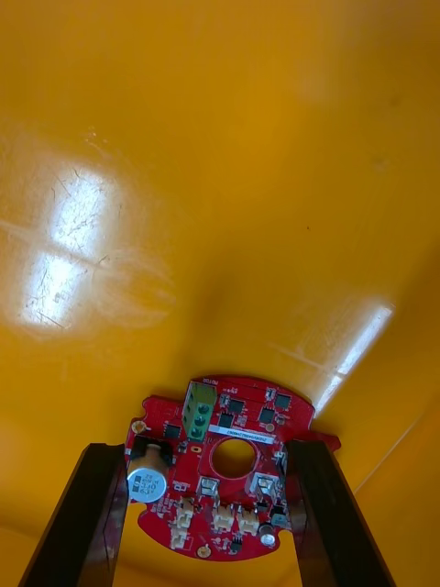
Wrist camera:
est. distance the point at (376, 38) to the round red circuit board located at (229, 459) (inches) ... 6.4
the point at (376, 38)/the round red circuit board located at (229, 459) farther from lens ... round red circuit board located at (229, 459)
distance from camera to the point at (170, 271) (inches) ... 5.2
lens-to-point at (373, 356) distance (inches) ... 5.6
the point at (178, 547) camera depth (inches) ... 6.2
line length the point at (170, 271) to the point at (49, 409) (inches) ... 3.3
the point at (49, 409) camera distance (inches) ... 6.0
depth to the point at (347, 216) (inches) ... 4.9
